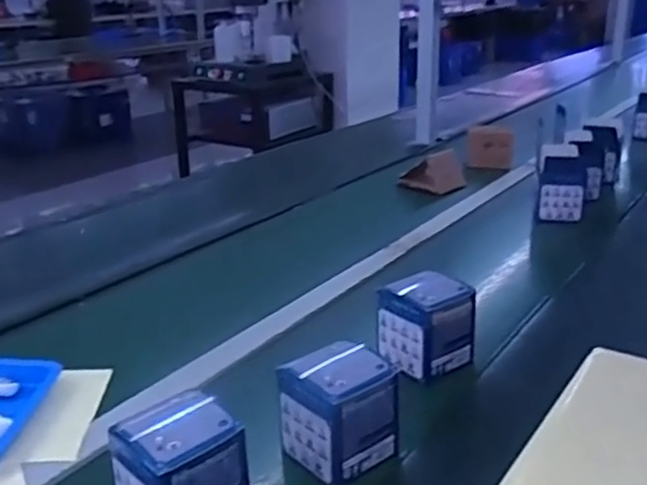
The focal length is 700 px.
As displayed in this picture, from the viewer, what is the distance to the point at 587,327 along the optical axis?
965 mm

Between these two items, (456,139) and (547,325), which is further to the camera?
(456,139)

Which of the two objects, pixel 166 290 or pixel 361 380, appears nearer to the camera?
pixel 361 380

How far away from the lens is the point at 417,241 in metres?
1.230

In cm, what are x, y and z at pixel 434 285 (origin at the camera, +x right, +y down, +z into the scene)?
(12.8, 5.0, 80.4)

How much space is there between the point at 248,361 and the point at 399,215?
0.589m

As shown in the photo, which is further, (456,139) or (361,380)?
(456,139)

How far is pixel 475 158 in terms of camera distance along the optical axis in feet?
5.589

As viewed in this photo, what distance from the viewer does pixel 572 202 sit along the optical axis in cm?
128.8

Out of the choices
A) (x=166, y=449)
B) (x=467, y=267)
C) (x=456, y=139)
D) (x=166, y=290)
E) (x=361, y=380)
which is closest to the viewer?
(x=166, y=449)

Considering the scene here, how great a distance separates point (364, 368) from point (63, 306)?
1.795 ft

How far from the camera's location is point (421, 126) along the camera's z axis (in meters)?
1.844

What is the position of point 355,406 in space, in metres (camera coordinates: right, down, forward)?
(0.028, 0.142, 0.606)

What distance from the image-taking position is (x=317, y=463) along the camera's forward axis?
63.1 cm

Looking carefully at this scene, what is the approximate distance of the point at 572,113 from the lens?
1575 millimetres

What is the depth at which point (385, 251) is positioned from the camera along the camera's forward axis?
47.38 inches

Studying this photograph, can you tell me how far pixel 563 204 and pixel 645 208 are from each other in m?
0.383

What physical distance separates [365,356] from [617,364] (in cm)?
35.8

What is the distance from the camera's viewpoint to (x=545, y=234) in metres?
1.336

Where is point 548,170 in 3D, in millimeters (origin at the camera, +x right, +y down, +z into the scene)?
(413, -133, 1284)

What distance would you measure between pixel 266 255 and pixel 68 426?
0.503 meters

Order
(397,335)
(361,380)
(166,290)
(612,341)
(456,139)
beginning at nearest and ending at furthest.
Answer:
(361,380), (397,335), (612,341), (166,290), (456,139)

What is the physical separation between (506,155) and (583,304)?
0.727m
